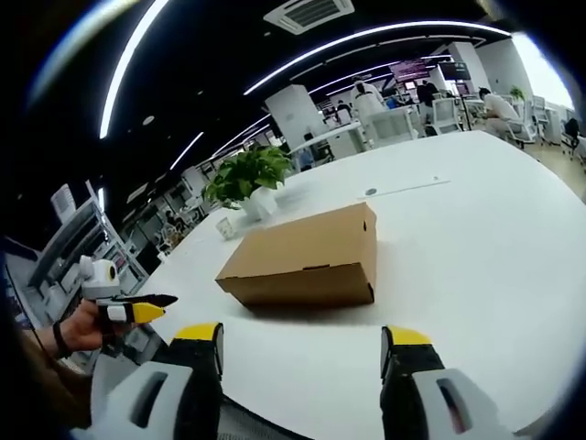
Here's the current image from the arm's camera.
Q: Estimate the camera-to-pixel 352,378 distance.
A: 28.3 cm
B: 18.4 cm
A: B
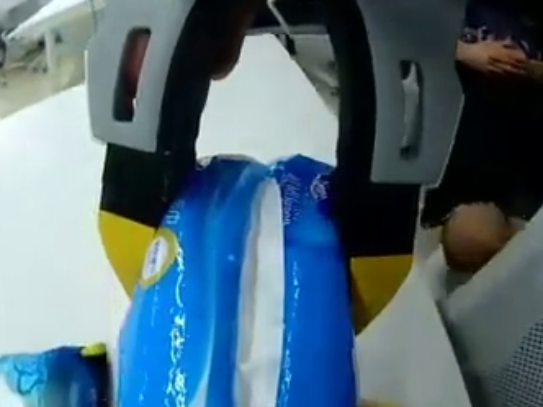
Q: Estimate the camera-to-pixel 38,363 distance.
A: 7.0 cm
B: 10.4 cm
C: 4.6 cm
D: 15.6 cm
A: D
